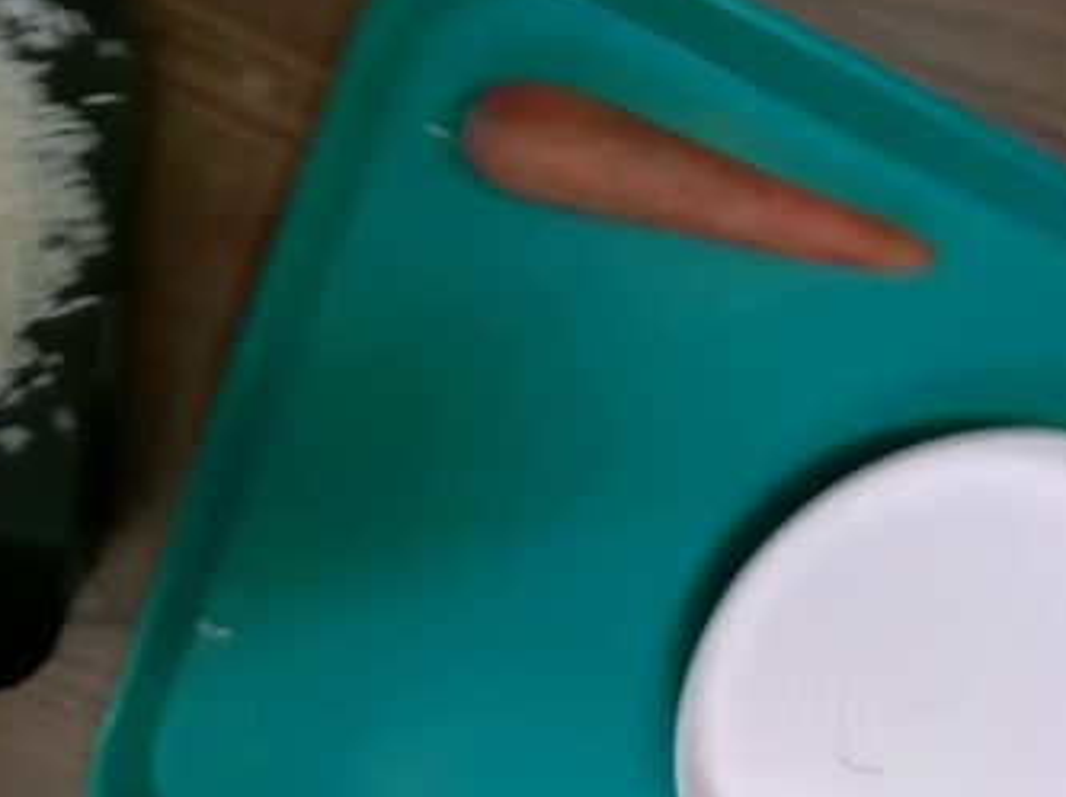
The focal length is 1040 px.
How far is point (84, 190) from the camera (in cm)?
26.3
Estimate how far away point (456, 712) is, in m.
0.32
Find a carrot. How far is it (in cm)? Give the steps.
Pixel: (565, 152)
Edge pixels: (467, 117), (920, 268)
Span in pixels = sqrt((920 - 467)^2 + (268 - 117)^2) = 478 px
True span ≈ 12.5 cm
Distance from the camera = focal length * true span / span in pixels = 1040 * 12.5 / 478 = 27.2 cm
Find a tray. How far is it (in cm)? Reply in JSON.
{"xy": [545, 395], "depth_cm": 29.5}
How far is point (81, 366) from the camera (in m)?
0.28
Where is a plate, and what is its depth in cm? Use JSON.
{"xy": [984, 664], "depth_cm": 33.1}
